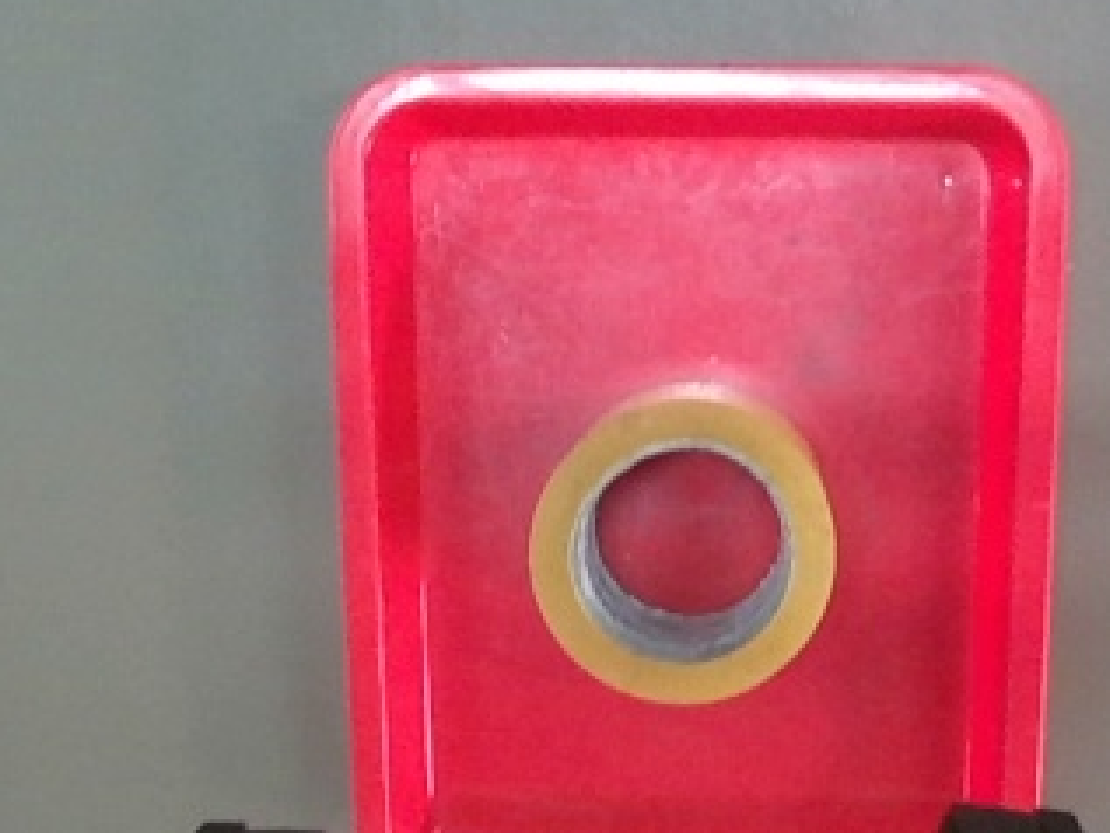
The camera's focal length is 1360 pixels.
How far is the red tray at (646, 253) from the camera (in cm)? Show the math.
Real size ~ 26.6 cm
Edge pixels: (343, 496), (1057, 507)
Size in pixels = sqrt((1057 - 343)**2 + (507 - 496)**2) = 714 px
Depth = focal length * real size / size in pixels = 1360 * 26.6 / 714 = 50.7 cm
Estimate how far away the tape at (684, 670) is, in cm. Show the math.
Real size ~ 11.6 cm
Edge pixels: (682, 386), (682, 705)
Size in pixels = 705 - 386 = 319 px
Depth = focal length * real size / size in pixels = 1360 * 11.6 / 319 = 49.5 cm
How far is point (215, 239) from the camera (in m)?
0.521
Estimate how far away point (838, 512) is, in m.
0.530
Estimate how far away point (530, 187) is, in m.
0.513
